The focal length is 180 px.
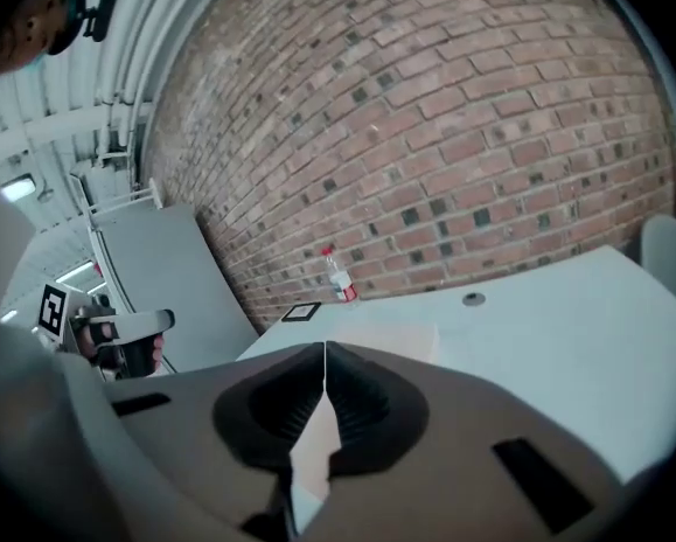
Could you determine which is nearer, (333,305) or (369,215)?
(369,215)

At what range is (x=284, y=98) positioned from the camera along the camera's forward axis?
1.319 feet

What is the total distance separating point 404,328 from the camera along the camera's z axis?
0.434m

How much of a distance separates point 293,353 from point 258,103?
2.511 ft

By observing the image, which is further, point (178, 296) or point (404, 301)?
point (178, 296)

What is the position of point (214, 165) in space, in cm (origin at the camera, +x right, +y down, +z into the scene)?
(-59.3, -50.5, 64.7)

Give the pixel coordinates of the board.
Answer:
[391, 341]

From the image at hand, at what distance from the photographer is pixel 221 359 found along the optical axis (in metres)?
0.804

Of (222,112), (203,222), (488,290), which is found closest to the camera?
(488,290)

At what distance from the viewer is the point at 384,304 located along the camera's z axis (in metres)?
0.569

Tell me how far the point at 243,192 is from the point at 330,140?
1.463 feet

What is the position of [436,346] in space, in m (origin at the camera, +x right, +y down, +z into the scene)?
(0.211, 0.163, 0.344)

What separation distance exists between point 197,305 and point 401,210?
1013 millimetres

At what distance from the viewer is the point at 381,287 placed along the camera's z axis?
1.943 feet

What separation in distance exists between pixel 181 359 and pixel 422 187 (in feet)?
3.954

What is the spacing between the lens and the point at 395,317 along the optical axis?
49.3cm

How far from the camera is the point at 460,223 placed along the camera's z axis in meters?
0.404

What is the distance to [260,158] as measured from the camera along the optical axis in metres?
0.540
